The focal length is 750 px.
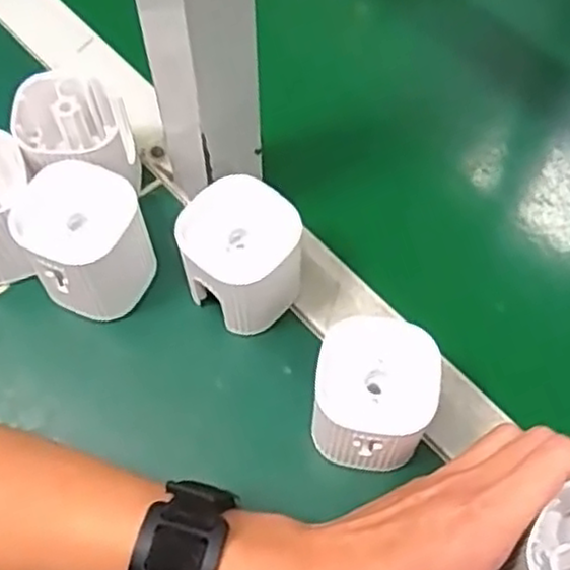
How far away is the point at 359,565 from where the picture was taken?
0.977 ft

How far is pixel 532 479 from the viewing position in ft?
0.963

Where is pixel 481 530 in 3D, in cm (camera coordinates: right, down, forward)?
(7.8, 9.8, 28.9)

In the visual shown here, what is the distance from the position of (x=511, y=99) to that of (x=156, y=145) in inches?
9.75

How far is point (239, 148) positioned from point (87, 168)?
7.8 cm

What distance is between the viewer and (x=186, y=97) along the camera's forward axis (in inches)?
16.62

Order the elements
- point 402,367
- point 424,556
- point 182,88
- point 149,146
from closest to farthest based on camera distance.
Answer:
point 424,556, point 402,367, point 182,88, point 149,146

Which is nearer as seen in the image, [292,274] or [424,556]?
[424,556]

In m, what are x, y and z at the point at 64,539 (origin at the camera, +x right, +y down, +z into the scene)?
(-0.090, 0.104, 0.308)

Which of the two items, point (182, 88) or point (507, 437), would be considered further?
point (182, 88)

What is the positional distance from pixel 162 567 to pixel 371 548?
85mm

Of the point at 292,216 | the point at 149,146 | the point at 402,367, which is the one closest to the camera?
the point at 402,367

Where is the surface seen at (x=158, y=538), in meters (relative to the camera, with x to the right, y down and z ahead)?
(-0.051, 0.103, 0.301)

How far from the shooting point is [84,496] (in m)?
0.316

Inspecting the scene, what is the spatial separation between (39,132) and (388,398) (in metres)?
0.244

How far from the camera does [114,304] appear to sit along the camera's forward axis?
400mm

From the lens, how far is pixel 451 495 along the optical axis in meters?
0.310

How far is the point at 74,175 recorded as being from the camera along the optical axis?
381 mm

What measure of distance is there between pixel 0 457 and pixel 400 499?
17.2cm

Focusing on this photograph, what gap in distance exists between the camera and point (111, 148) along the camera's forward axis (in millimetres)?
395

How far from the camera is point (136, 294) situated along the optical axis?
39.9cm

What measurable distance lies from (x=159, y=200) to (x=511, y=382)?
0.870ft

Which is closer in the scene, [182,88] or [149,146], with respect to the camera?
[182,88]
